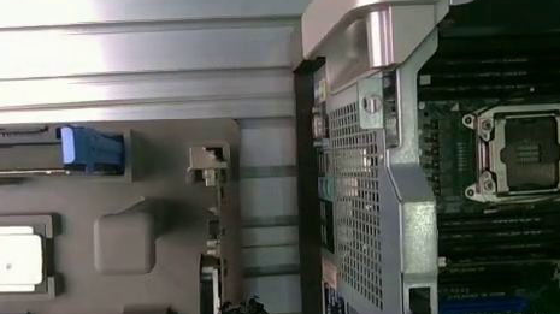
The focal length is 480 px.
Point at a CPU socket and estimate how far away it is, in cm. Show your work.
Location: (528, 143)
Opposite edges: (526, 105), (529, 201)
Size in the image = √((529 − 526)² + (201 − 105)²) = 96 px
Physical size ≈ 7.5 cm
Depth = focal length × physical size ÷ size in the image = 480 × 7.5 ÷ 96 = 37.5 cm
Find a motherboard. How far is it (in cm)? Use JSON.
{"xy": [514, 117], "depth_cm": 35.9}
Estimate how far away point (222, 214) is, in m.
0.30
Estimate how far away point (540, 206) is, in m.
0.36
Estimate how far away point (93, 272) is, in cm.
37.2
